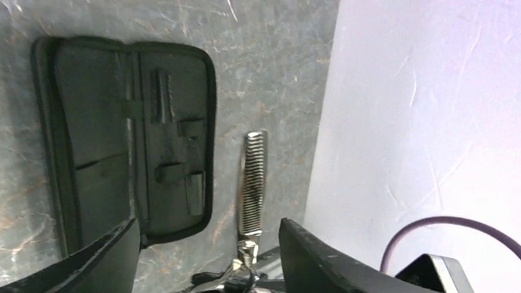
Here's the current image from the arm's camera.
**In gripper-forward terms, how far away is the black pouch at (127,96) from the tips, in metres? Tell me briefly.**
0.189 meters or so.

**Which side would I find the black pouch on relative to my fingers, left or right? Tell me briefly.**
Easy: left.

